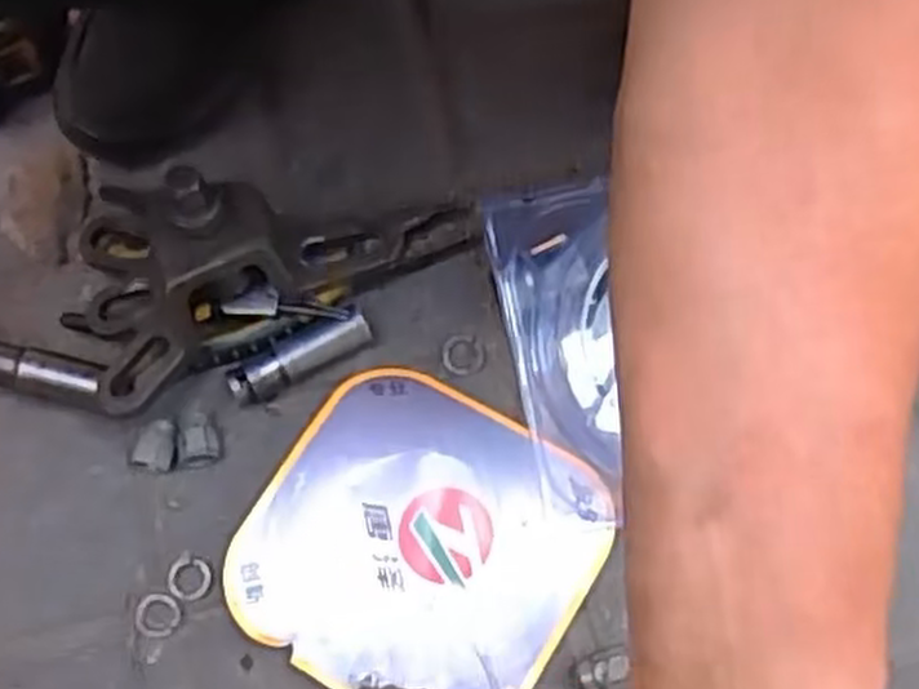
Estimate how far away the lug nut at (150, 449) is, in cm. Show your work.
Endpoints: (158, 419), (158, 472)
True span ≈ 2.8 cm
Span in the image = 472 − 419 = 53 px
Focal length ≈ 1040 px
Distance = focal length × true span / span in the image = 1040 × 2.8 / 53 = 54.9 cm
